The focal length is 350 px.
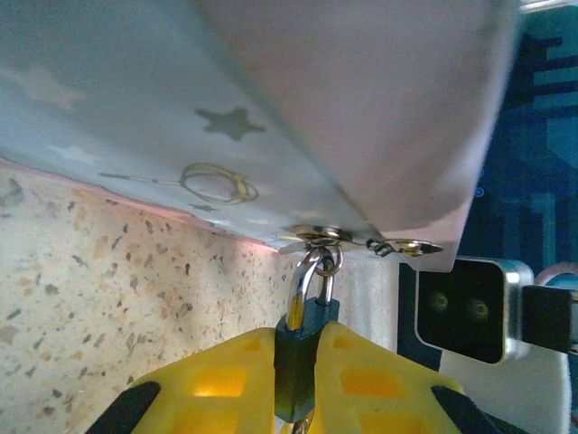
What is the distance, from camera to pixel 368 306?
364 millimetres

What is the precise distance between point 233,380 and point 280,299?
0.10 meters

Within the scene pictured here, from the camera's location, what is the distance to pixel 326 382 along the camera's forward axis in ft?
0.21

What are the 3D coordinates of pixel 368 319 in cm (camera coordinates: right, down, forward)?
(8.3, 10.7, 36.5)

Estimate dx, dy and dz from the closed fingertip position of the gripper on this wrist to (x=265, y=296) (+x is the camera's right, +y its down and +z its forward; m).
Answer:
(-0.011, 0.001, 0.061)

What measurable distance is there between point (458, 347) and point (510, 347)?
0.02 metres

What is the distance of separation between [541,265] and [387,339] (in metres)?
0.31

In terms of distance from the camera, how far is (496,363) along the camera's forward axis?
0.455 feet

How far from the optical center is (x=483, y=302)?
0.15 meters

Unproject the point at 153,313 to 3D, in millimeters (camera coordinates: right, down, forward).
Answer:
(-36, 26, 94)

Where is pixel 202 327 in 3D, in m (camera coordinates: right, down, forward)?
(-0.028, 0.036, 0.114)

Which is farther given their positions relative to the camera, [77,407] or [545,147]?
[545,147]

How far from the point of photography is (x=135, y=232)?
88mm

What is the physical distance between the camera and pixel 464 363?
0.539 ft

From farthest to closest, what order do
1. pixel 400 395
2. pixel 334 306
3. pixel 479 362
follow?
pixel 479 362 > pixel 334 306 > pixel 400 395

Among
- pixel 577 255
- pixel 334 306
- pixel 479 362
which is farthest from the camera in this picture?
pixel 577 255

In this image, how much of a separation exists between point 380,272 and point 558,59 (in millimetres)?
523

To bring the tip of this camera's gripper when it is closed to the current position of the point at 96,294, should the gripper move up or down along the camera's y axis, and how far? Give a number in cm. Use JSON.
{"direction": "up", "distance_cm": 1.7}

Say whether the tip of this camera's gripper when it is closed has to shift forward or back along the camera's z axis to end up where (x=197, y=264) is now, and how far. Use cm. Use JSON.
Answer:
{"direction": "forward", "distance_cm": 1.8}

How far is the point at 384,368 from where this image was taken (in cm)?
7.0

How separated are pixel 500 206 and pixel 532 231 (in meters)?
0.06

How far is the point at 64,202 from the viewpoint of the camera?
71 mm

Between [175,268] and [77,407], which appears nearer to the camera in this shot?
[77,407]

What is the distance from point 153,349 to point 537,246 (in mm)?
674

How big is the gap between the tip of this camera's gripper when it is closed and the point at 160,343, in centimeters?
3.7

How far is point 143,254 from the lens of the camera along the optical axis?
9.1cm
